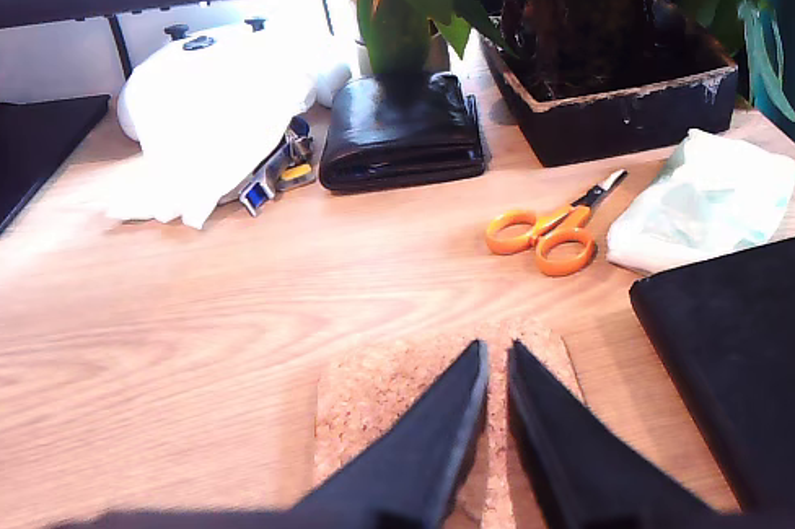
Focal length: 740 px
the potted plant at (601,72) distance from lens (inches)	19.0
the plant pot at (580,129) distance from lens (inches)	16.3
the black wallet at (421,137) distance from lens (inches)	16.6
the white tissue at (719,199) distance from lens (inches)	13.1
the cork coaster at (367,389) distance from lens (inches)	11.4
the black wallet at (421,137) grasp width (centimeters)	8.8
